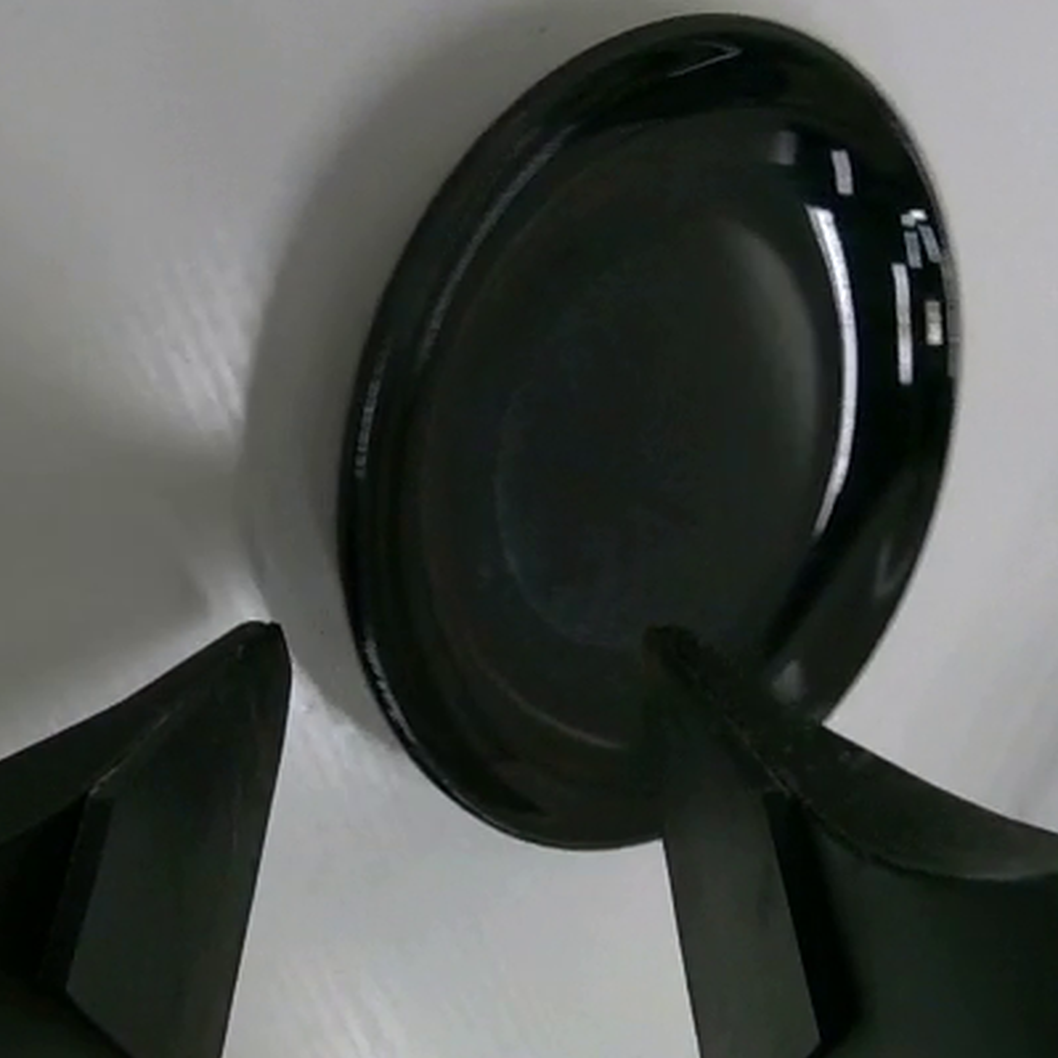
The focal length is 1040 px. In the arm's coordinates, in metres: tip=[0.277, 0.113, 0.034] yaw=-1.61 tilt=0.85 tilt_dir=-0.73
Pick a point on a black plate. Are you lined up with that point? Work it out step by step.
Black plate: pixel (653, 409)
Where the gripper would land if it went straight down: (410, 615)
Error right in the picture ≈ 0.056 m
Error up in the picture ≈ 0.025 m
Picture right, in the arm's axes = (cos(yaw), sin(yaw)) = (cos(-1.61), sin(-1.61)) = (-0.039, -0.999)
Picture up, in the arm's axes = (-sin(yaw), cos(yaw)) = (0.999, -0.039)
Move = error right × picture right + error up × picture up = 0.056 × (-0.039, -0.999) + 0.025 × (0.999, -0.039) = (0.023, -0.057) m
Target = tip + move = (0.277, 0.113) + (0.023, -0.057) = (0.300, 0.056) m
Length of the move = √(0.023² + (-0.057)²) = 0.061 m
Lined up (within 0.02 m)? 0.061 ≥ 0.02, so no
